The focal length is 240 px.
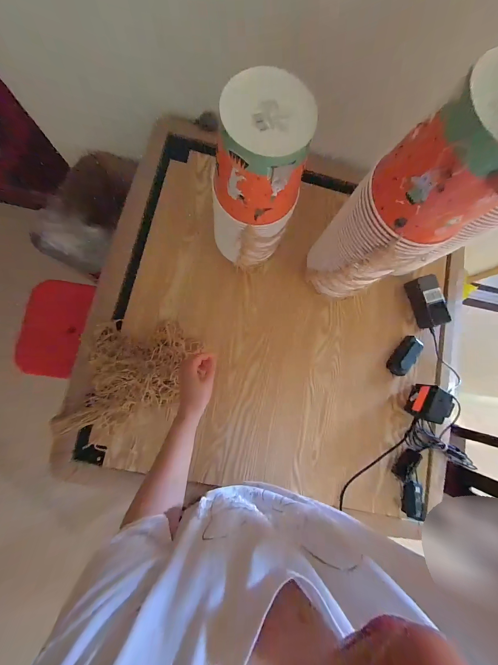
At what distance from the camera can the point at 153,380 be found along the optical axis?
1.695 feet

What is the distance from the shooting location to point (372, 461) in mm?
586

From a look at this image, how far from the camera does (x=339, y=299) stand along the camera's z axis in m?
0.618

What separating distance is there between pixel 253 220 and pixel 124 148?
2.277 ft

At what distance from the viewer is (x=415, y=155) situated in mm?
287

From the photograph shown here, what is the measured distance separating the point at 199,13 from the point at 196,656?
107.8cm

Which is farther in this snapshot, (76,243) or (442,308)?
(76,243)

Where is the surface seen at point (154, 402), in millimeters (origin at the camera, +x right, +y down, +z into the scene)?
(-206, 153, 522)

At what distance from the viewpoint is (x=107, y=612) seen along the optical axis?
200mm

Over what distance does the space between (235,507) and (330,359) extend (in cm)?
40.2

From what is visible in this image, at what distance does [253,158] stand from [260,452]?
0.566 metres

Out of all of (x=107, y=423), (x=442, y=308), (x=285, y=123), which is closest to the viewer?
(x=285, y=123)

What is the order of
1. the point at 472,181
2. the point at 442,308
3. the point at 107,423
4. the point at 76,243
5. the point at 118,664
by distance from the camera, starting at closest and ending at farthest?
the point at 118,664 < the point at 472,181 < the point at 107,423 < the point at 442,308 < the point at 76,243

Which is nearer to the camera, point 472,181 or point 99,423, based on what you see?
point 472,181

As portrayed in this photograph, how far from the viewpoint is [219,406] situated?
0.553 m

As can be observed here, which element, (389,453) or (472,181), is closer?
(472,181)

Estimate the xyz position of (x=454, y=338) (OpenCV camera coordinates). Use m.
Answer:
(0.562, 0.015, 0.653)

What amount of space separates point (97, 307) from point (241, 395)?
1.290 feet

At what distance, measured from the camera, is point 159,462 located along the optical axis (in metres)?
0.404

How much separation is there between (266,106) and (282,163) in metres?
0.074

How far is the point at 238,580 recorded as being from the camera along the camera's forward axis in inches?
8.66

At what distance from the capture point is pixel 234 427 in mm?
555

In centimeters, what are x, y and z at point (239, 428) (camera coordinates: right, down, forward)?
(-2.1, 22.4, 55.8)
